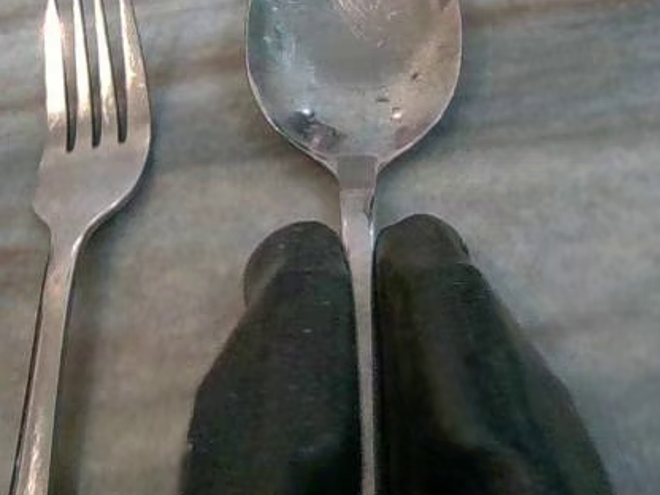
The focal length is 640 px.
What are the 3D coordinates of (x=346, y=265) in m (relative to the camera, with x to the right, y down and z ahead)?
(0.002, 0.002, 0.094)

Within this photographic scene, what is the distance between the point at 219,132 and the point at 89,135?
1.06 inches

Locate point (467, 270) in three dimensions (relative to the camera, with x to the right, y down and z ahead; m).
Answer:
(0.018, 0.003, 0.088)

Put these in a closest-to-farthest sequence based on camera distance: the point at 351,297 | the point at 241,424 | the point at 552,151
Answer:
the point at 241,424 < the point at 351,297 < the point at 552,151

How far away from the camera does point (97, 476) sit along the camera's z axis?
0.300ft

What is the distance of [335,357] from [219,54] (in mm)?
85

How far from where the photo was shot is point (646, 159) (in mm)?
107

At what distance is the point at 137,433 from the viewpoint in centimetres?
9.4

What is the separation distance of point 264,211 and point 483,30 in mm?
57

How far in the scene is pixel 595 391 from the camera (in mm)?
90

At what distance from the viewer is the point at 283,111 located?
0.400ft

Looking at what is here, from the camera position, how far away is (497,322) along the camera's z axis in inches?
3.07

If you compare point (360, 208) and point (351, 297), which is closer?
point (351, 297)

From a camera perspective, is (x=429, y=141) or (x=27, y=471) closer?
(x=27, y=471)

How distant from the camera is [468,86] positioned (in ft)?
0.39

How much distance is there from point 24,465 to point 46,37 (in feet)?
0.31

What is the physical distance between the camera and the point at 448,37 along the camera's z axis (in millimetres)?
122

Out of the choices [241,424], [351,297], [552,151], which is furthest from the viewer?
[552,151]

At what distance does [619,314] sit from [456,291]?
0.03 metres

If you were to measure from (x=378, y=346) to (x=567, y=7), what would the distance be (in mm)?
83

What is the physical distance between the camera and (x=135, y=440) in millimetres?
94

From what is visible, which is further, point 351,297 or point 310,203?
point 310,203

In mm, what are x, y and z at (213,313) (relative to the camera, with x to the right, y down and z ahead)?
(-19, 10, 102)
